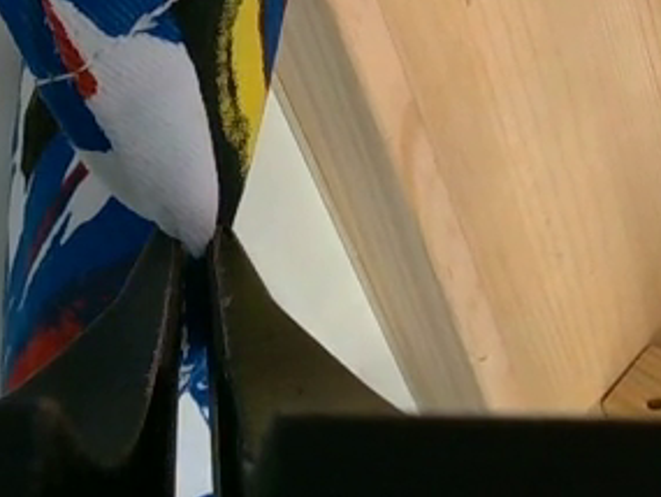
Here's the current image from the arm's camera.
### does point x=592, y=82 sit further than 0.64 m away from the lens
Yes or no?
No

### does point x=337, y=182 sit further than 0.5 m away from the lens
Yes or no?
No

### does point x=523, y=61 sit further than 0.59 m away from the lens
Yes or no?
No

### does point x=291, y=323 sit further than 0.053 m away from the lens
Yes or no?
Yes

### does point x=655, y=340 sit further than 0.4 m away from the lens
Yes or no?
Yes

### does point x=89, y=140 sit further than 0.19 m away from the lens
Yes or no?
No

